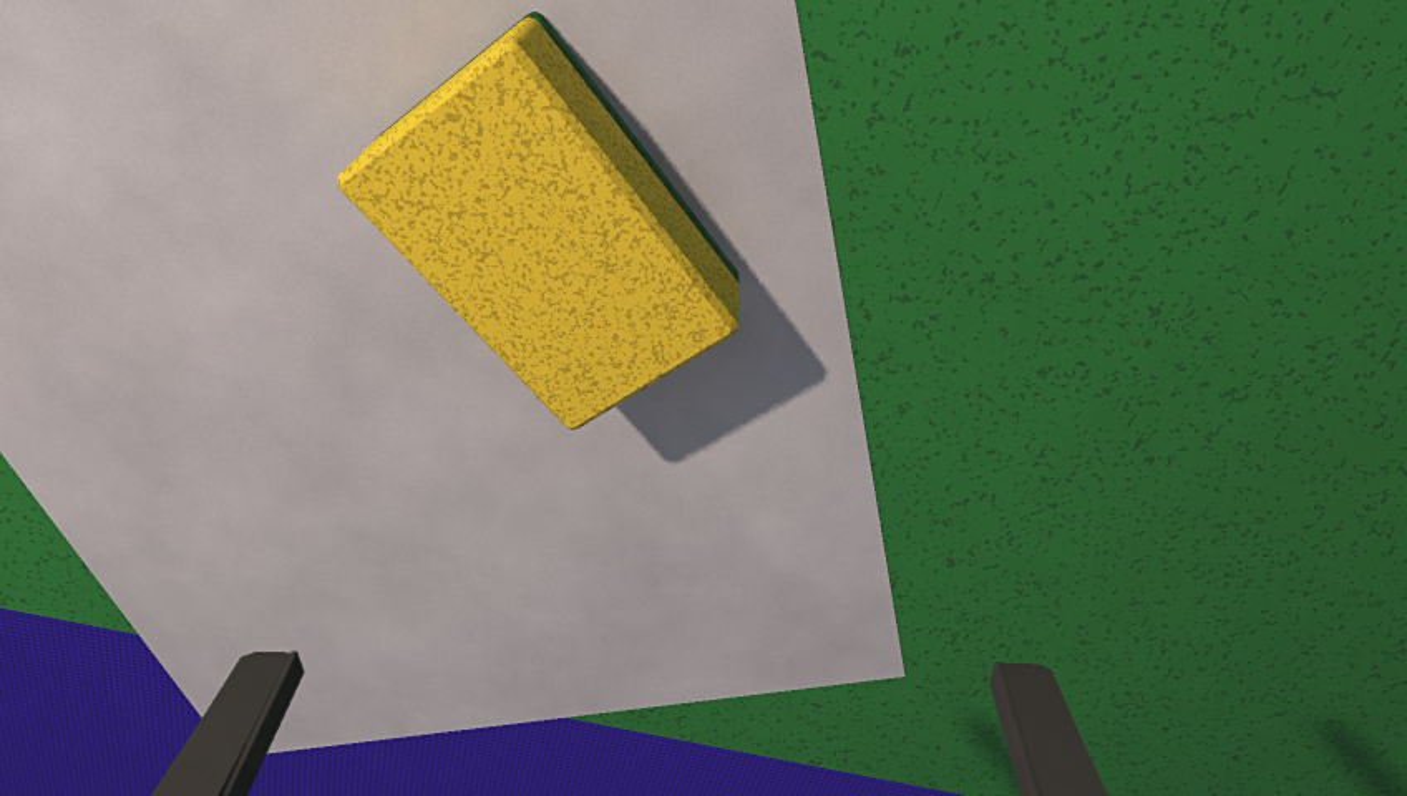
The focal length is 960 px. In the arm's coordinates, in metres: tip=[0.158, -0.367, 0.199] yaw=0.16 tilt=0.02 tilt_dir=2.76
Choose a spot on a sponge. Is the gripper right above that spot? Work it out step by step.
Sponge: pixel (548, 226)
Going straight down, the gripper lands at: (695, 213)
Error right in the image ≈ -0.034 m
Error up in the image ≈ 0.010 m
Image right, in the arm's axes = (cos(yaw), sin(yaw)) = (cos(0.16), sin(0.16)) = (0.987, 0.159)
Image up, in the arm's axes = (-sin(yaw), cos(yaw)) = (-0.159, 0.987)
Move = error right × image right + error up × image up = -0.034 × (0.987, 0.159) + 0.010 × (-0.159, 0.987) = (-0.035, 0.004) m
Goal = tip + move = (0.158, -0.367) + (-0.035, 0.004) = (0.123, -0.363) m
Length of the move = √((-0.035)² + 0.004²) = 0.035 m
Lined up (within 0.02 m)? 0.035 ≥ 0.02, so no
